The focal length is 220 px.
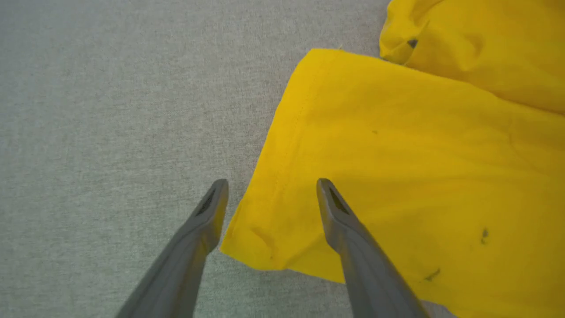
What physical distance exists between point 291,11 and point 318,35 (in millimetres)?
44

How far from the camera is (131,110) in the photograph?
163 mm

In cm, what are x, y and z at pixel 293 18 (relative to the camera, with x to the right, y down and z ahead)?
(1.3, -12.9, 20.4)

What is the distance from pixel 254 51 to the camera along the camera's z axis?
18.5 centimetres

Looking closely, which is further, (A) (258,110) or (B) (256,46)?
(B) (256,46)

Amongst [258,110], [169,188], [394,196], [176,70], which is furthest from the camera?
[176,70]

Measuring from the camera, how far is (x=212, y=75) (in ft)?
0.571

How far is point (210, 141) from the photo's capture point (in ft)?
0.485

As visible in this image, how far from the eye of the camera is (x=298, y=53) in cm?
18.2

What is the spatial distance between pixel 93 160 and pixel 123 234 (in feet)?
0.196

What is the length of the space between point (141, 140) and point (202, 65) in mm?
77

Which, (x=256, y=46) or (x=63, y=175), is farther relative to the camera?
(x=256, y=46)

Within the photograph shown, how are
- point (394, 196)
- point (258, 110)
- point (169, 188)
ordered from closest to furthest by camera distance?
point (394, 196) → point (169, 188) → point (258, 110)

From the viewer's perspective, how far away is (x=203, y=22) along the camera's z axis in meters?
0.205

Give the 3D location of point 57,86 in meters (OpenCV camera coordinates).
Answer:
(-0.194, -0.059, 0.180)

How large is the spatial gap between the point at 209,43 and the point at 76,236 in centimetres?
17.3

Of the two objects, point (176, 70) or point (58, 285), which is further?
point (176, 70)

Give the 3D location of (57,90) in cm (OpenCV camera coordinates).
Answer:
(-19.1, -5.5, 17.8)

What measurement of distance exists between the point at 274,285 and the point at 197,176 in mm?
78

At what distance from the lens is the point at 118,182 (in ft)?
0.456

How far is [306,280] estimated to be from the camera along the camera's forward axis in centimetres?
11.5

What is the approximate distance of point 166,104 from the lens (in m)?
0.163

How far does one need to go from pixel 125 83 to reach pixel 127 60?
27 millimetres
